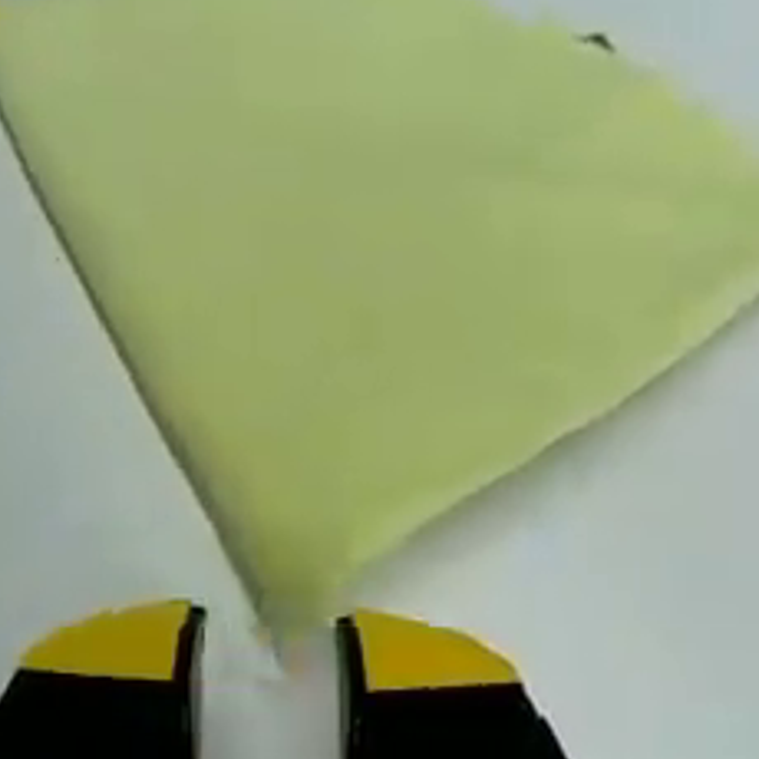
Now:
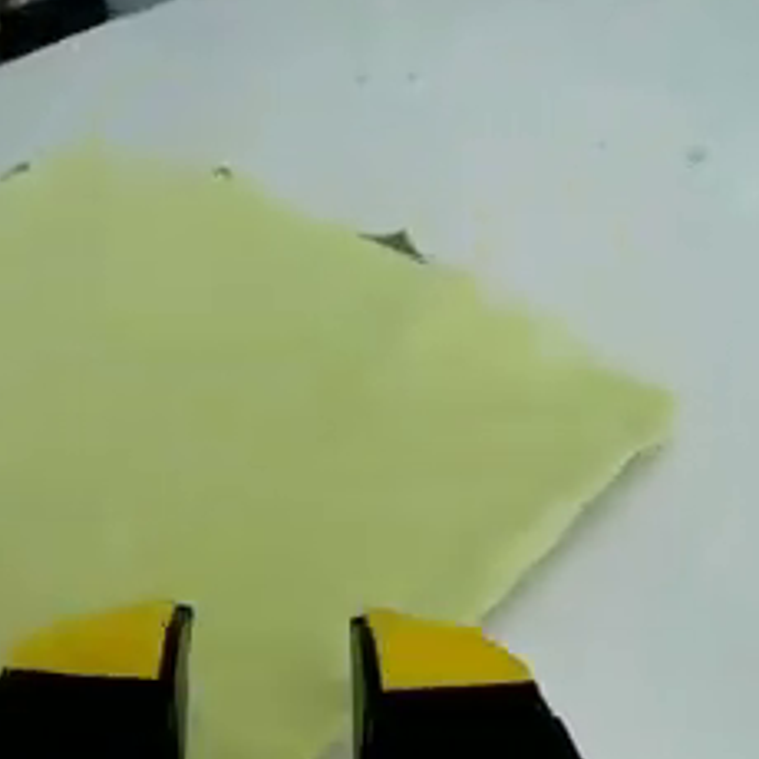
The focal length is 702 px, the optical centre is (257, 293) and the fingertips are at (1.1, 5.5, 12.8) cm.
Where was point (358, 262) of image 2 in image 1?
[550, 55]
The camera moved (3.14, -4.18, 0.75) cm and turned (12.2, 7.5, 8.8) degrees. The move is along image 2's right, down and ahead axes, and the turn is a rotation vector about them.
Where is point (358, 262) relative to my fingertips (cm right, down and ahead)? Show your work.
Same point in image 1: (550, 55)
Lens distortion: too large to triangulate
Depth ~ 27.8 cm
Right of the camera = (x - centre x) * depth / focal length = (358 - 257) * 27.8 / 702 = 4.0 cm
Down from the camera = (y - centre y) * depth / focal length = (262 - 293) * 27.8 / 702 = -1.2 cm
From the fingertips = (right, down, depth) - fingertips = (4.0, -1.2, 27.8) - (1.1, 5.5, 12.8) = (2.9, -6.7, 15.0) cm
Between the fingers? no
